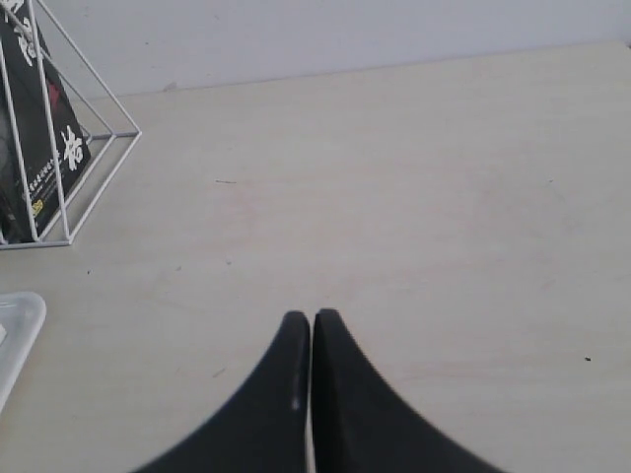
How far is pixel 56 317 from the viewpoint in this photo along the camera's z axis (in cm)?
35.5

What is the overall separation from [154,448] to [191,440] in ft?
0.78

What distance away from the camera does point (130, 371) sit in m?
0.31

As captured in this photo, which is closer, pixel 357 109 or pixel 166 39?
pixel 357 109

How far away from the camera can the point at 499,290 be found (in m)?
0.33

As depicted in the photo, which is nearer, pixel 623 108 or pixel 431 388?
pixel 431 388

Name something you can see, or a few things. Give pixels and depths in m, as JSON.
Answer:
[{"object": "rack", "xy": [58, 175], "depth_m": 0.444}]

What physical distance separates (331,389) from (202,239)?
0.34 meters

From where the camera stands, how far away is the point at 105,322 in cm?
34.6

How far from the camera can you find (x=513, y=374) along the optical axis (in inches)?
10.97

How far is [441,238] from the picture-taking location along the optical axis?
0.37 metres

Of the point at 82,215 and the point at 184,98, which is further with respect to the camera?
the point at 184,98

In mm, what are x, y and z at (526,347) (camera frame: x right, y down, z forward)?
(127, 79, 292)

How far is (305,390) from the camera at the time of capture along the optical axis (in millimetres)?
87

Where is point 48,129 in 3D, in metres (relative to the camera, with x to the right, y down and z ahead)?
(-0.243, -0.079, 0.450)

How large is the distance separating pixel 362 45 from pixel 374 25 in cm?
2.9

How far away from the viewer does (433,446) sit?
0.216ft

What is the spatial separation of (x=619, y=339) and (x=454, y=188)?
17.3 centimetres
